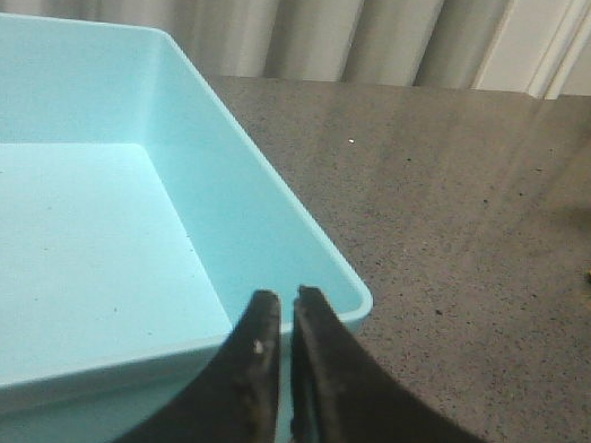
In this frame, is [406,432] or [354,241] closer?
[406,432]

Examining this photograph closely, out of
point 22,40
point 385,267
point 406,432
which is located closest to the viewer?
point 406,432

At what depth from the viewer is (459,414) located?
32.9 centimetres

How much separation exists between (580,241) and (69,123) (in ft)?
1.564

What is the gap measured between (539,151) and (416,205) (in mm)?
293

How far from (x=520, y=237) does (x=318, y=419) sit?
49.9 cm

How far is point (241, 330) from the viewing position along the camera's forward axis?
3.64 inches

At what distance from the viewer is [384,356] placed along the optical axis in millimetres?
350

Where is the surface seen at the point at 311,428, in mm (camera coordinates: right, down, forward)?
(2, 28, 77)

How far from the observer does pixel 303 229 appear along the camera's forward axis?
26.1 centimetres

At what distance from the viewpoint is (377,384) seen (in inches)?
3.00

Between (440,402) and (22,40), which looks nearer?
(440,402)

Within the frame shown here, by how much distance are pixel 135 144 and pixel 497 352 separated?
0.317 m

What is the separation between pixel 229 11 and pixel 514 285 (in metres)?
0.419

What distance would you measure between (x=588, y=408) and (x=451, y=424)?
1.148 ft

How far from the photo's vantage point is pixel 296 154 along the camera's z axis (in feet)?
1.783

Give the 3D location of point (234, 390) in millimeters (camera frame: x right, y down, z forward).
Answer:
(-8, 22, 74)

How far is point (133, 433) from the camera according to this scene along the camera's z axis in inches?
2.47

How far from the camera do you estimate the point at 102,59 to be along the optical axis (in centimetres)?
40.4

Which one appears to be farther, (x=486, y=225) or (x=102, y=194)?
(x=486, y=225)

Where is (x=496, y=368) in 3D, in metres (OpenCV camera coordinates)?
(0.130, 0.095, 0.369)

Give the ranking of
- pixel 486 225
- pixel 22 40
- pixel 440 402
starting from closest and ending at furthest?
pixel 440 402, pixel 22 40, pixel 486 225

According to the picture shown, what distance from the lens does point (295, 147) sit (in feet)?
1.818
